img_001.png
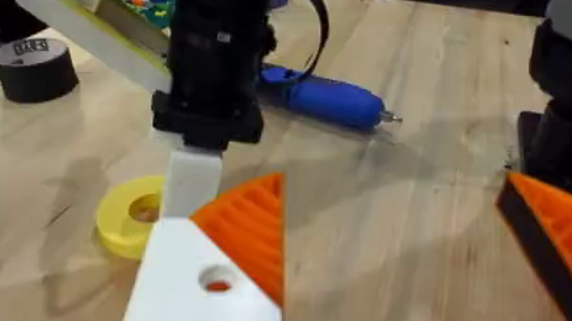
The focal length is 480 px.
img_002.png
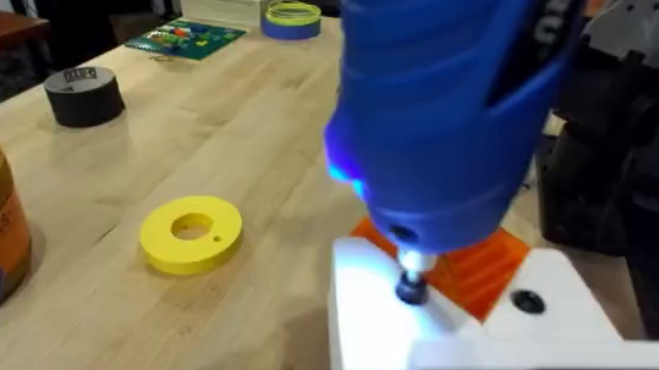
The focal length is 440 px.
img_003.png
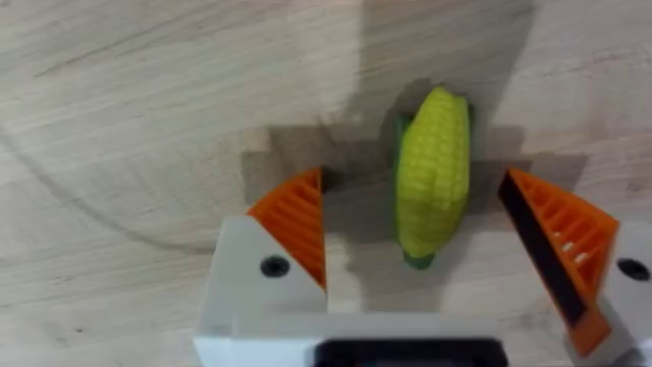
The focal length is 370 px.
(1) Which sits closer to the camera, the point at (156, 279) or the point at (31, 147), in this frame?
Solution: The point at (31, 147)
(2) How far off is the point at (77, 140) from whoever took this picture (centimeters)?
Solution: Roughly 18.5 centimeters
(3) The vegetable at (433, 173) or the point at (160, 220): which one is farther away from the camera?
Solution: The point at (160, 220)
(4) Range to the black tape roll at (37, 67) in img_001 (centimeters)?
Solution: Roughly 55.3 centimeters
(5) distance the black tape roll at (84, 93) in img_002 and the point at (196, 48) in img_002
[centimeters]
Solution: Roughly 28.8 centimeters
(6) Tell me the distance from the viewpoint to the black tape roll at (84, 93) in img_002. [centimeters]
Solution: Roughly 54.1 centimeters
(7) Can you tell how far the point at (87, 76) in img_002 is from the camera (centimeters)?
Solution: Roughly 58.3 centimeters
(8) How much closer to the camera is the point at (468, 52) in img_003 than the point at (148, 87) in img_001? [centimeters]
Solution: 11.6 centimeters
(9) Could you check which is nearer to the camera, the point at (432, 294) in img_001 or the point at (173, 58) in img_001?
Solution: The point at (173, 58) in img_001
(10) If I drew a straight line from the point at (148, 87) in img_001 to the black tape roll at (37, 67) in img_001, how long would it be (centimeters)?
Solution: Roughly 34.5 centimeters
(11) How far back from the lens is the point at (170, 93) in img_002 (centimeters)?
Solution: Roughly 64.9 centimeters
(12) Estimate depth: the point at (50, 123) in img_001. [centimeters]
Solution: Roughly 53.3 centimeters
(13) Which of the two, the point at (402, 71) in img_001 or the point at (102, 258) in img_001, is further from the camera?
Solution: The point at (402, 71) in img_001
